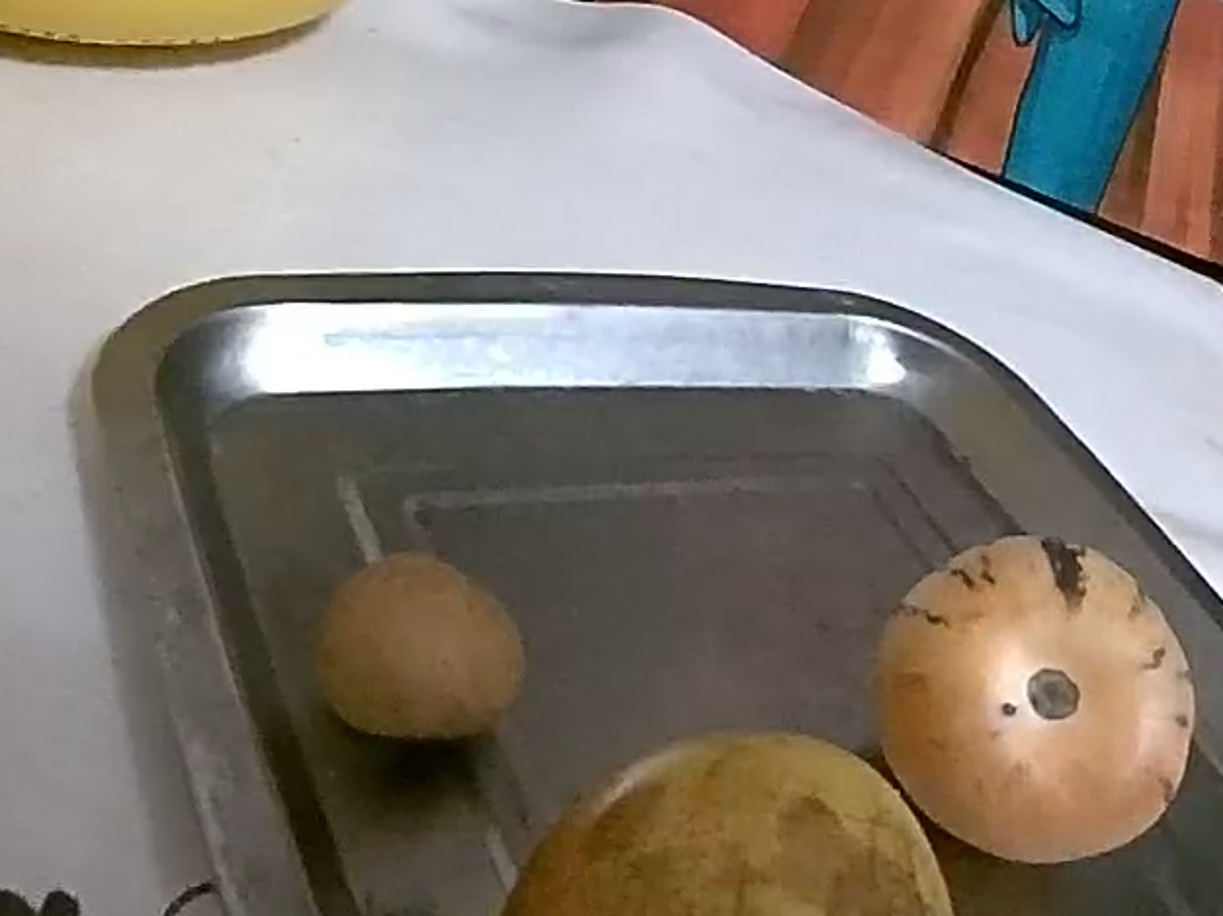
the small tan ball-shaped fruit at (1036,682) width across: 50mm
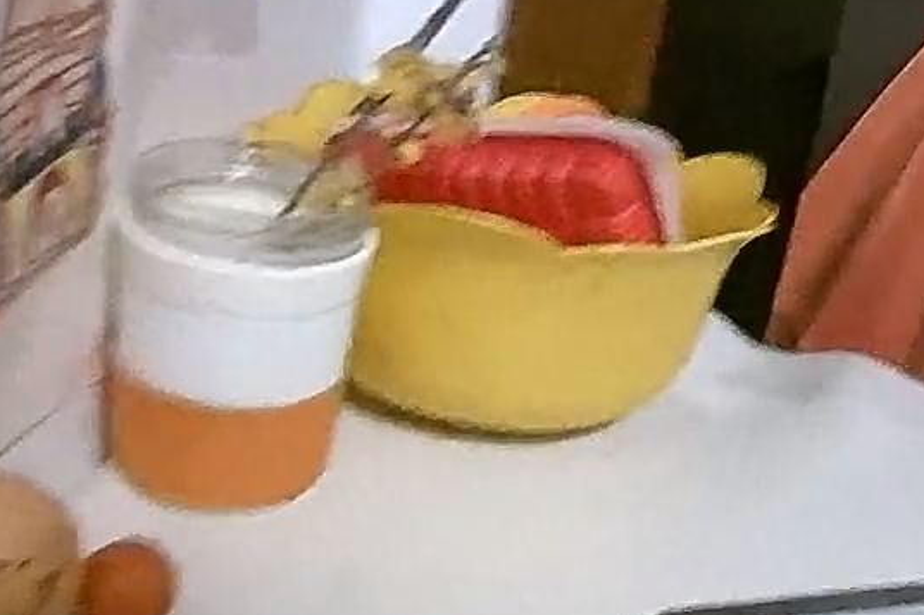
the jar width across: 77mm
